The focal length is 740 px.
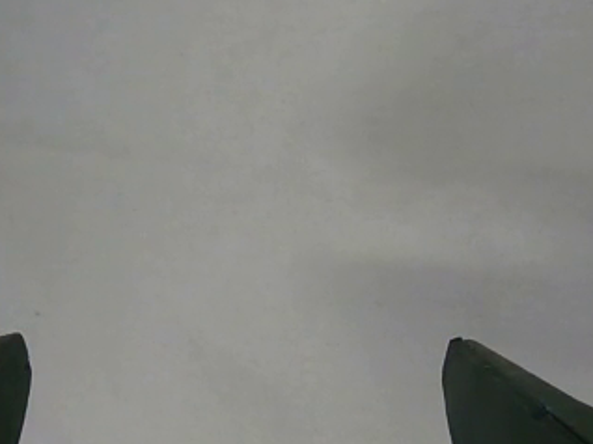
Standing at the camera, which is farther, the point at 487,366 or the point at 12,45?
the point at 12,45

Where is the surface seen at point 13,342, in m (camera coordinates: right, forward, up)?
(-0.055, 0.140, -0.024)

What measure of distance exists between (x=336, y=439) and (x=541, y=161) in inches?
4.36

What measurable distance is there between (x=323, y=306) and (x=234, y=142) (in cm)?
5.9

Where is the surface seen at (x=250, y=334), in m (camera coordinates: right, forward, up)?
(-0.015, 0.244, -0.038)

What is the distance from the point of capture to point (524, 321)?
0.209m

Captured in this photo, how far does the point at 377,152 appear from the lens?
8.44 inches

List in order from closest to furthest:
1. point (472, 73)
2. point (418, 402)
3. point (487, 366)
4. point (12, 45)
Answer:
point (487, 366) < point (472, 73) < point (418, 402) < point (12, 45)

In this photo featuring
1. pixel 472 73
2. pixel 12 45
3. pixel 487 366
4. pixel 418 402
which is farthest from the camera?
pixel 12 45

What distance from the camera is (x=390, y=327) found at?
225 mm

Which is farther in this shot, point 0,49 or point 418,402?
point 0,49

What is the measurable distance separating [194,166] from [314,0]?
64 millimetres

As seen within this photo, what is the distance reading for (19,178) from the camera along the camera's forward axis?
0.873 feet

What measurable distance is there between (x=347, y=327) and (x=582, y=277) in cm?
7.0

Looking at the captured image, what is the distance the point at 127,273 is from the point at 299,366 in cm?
7.0

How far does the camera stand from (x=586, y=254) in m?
0.199

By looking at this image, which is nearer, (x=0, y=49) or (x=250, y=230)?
(x=250, y=230)

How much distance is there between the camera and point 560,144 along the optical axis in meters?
0.196

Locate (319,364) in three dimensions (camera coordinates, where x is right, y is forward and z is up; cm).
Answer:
(0.7, 23.7, -4.7)

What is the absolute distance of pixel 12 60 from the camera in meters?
0.256

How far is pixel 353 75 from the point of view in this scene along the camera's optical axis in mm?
212

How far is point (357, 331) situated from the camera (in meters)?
0.229

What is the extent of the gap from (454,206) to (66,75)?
0.136 metres
